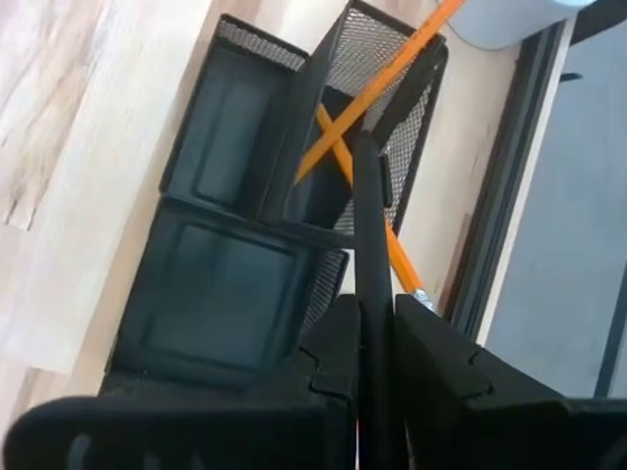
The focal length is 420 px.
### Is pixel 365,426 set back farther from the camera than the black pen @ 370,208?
no

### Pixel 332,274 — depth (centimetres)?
about 24.6 centimetres

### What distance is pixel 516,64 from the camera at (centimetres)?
about 33.1 centimetres

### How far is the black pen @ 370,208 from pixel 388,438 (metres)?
about 0.060 metres

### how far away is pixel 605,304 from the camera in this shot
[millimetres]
about 1501 millimetres

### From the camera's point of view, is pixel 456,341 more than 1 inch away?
yes

